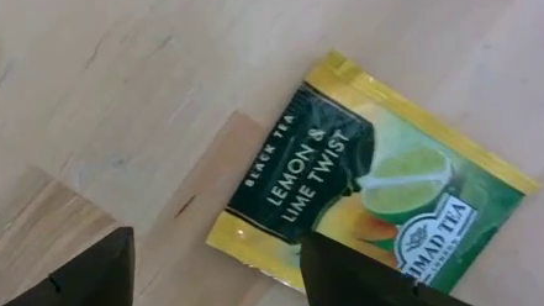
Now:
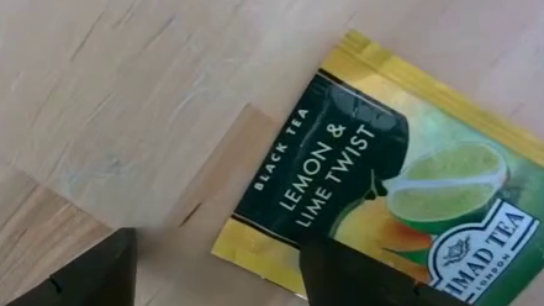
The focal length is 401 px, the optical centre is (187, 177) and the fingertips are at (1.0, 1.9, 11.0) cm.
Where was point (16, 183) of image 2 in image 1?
[30, 177]
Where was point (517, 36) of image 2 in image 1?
[459, 58]
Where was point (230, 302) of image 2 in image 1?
[220, 287]
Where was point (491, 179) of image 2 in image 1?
[440, 176]
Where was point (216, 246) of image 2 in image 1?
[210, 236]
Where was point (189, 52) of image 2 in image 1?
[185, 65]
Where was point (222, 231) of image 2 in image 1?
[216, 223]
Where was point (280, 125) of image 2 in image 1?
[268, 129]
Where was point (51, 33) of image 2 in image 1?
[65, 47]
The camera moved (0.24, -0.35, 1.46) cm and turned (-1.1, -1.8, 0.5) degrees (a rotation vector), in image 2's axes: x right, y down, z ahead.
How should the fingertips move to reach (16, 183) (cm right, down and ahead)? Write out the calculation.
In image 1: (30, 177)
Lens distortion: small
Corrected for the turn = (30, 177) rotated by (1.1, 1.8, -0.5) degrees = (44, 171)
Parallax in x = 44 - 16 = 28 px
Pixels from centre = 44 - 187 = -143 px
Depth = (focal length · move right - pixels from centre · move ahead) / parallax = (401 · 0.24 - (-143) · 1.46) / 28 = (96.24 - (-208.78)) / 28 = 305.02 / 28 = 10.9 cm
Right of the camera = (x - centre x) · depth / focal length = (16 - 187) · 10.9 / 401 = -4.6 cm
Down from the camera = (y - centre y) · depth / focal length = (183 - 177) · 10.9 / 401 = 0.2 cm
From the fingertips = (right, down, depth) - fingertips = (-4.6, 0.2, 10.9) - (1.0, 1.9, 11.0) = (-5.6, -1.7, -0.1) cm
Between the fingers? no
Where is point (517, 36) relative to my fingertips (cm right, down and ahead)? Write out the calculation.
In image 1: (459, 58)
Lens distortion: small
Corrected for the turn = (459, 58) rotated by (1.1, 1.8, -0.5) degrees = (478, 44)
Parallax in x = 478 - 517 = -39 px
Pixels from centre = 478 - 187 = 291 px
Depth = (focal length · move right - pixels from centre · move ahead) / parallax = (401 · 0.24 - 291 · 1.46) / (-39) = (96.24 - 424.86) / (-39) = -328.62 / (-39) = 8.4 cm
Right of the camera ≈ 7.1 cm
Down from the camera ≈ -3.0 cm
From the fingertips = (right, down, depth) - fingertips = (7.1, -3.0, 8.4) - (1.0, 1.9, 11.0) = (6.1, -4.9, -2.6) cm
Between the fingers? no
